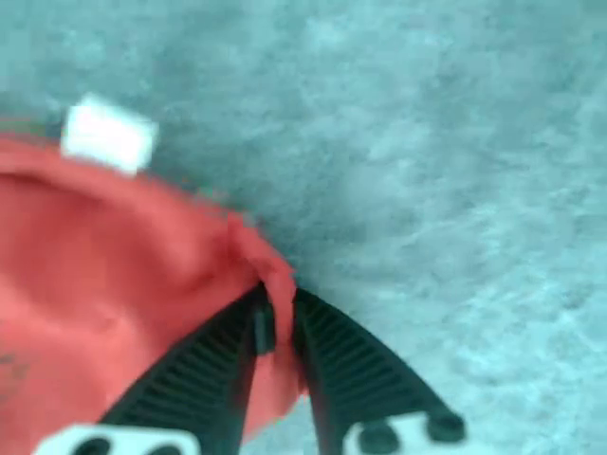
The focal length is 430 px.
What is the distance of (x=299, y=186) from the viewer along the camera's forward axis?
0.368 feet

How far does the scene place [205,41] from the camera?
0.10 m

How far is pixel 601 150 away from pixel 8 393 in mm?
179

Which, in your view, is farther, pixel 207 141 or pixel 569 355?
pixel 569 355

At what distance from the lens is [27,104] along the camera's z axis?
0.341ft

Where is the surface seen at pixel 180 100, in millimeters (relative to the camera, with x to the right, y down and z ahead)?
(-29, -31, 103)

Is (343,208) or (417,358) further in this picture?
(417,358)

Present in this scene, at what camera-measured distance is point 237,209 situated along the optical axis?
11.5 cm

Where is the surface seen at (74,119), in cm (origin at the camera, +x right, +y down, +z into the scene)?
(-5.5, -2.6, 10.4)

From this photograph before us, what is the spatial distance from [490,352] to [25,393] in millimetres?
143

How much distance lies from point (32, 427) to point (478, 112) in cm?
15.8

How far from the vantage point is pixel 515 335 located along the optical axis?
0.13 m

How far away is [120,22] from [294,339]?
90mm

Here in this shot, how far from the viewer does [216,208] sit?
0.370ft

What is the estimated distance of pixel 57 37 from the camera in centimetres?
9.7

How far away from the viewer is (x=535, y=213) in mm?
115

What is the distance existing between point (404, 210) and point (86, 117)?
83mm

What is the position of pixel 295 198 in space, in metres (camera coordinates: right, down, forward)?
(-0.002, -0.008, 0.114)

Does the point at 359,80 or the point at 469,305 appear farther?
the point at 469,305

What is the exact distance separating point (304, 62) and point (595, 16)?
0.07 m

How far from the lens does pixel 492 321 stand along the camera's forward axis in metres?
0.13
